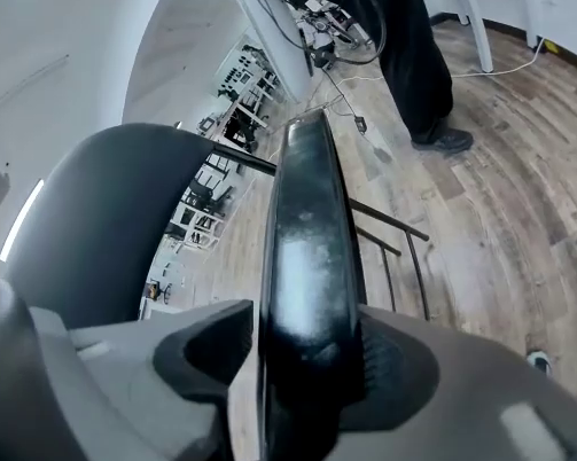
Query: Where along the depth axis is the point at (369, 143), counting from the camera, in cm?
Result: 100.7 centimetres from the camera.
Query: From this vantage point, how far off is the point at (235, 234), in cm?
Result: About 216.3 centimetres.
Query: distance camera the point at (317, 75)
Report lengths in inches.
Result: Roughly 89.6 inches from the viewpoint.
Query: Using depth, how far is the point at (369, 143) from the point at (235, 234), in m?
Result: Estimated: 1.799 metres.
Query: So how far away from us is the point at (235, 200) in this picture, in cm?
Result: Its depth is about 267.8 centimetres.
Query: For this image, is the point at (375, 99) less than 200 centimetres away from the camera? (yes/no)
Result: Yes.
